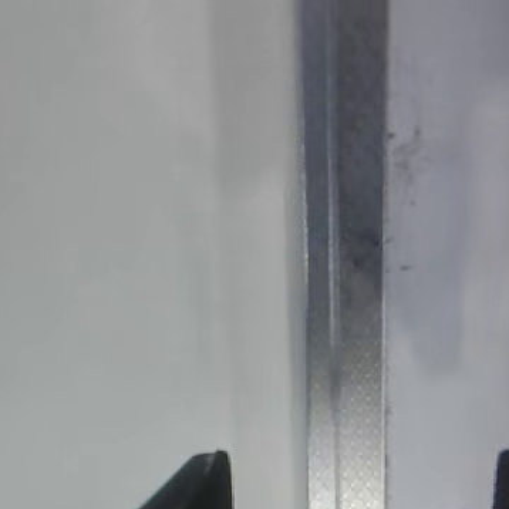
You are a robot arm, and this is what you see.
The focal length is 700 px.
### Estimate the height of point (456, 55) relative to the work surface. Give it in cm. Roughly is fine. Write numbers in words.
zero centimetres

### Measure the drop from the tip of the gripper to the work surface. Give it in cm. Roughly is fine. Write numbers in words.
four centimetres

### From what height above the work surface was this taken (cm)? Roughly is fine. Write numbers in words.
fifteen centimetres

